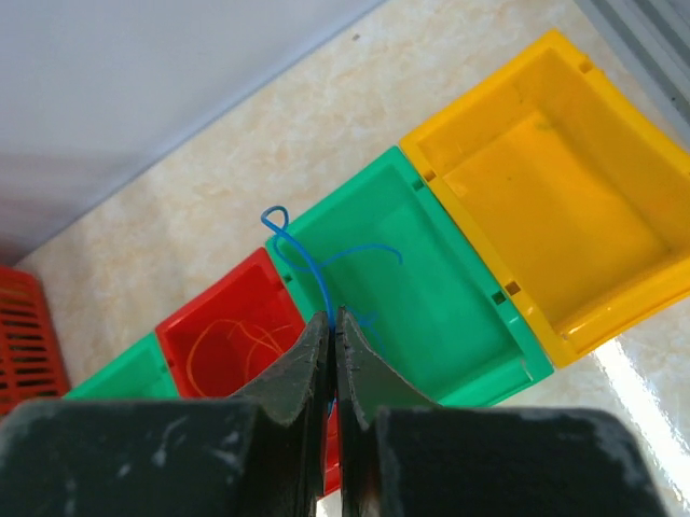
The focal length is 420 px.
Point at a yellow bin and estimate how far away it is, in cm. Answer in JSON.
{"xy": [559, 182], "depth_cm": 31.7}
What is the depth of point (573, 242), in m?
0.308
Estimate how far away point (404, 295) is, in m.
0.349
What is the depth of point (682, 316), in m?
0.280
